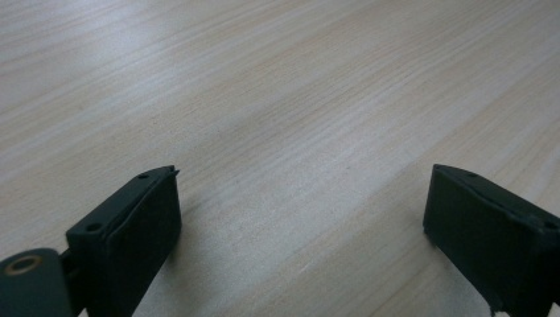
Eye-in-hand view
What distance is the point at 52,138 from the camera at? Round it. Answer in a sentence. -> That's 5 inches.
Work out how far the table located at 278,99 is from the camera's viewpoint. Round it. Tell me briefly. -> Somewhere near 5 inches.
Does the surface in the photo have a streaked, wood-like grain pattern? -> Yes, it does.
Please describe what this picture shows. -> The picture shows two black gripper fingers, one on each side, above a pale surface with a wood-like grain and no objects between them.
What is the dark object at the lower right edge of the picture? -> It is one of the black fingers of the gripper.
Please compare the point at 465,292 and the point at 108,153 and say which is nearer to the camera. Tell me briefly. -> Closer: the point at 465,292
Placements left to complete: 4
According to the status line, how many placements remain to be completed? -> 4 placements
